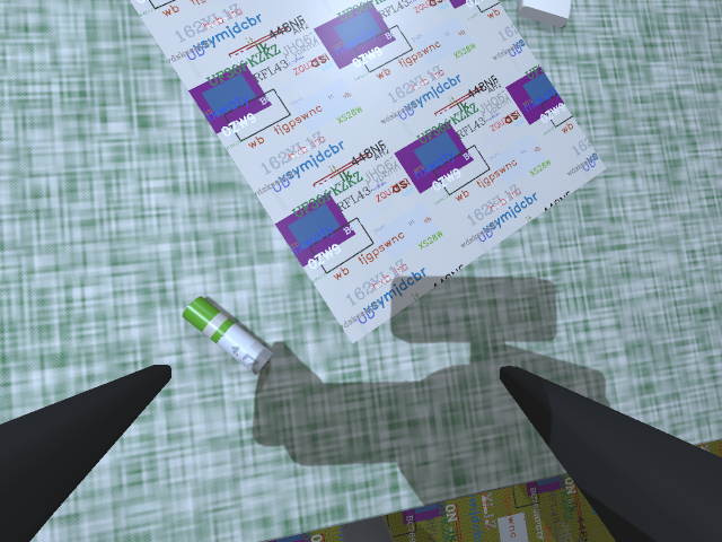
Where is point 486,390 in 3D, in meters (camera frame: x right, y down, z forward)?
(0.077, 0.072, 0.239)

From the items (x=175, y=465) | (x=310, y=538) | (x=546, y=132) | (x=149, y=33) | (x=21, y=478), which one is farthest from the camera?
(x=310, y=538)

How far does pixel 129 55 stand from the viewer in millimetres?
225

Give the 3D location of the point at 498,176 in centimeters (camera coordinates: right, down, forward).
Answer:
(8.9, -6.1, 25.4)

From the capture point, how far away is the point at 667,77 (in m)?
0.28

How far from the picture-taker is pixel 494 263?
0.25m

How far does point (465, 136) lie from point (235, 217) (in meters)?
0.15

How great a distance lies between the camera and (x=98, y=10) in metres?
0.22

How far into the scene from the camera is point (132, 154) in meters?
0.22

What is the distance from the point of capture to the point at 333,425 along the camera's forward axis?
22.2cm

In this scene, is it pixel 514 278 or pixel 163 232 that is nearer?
pixel 163 232

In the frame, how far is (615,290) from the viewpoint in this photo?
0.854ft

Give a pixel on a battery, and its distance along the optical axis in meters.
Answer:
(227, 334), 0.204 meters

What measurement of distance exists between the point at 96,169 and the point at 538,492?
1.16 metres

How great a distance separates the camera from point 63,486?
75mm

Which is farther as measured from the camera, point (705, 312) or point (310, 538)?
point (310, 538)

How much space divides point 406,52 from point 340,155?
0.273 feet

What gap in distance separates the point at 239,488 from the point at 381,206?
0.581 ft
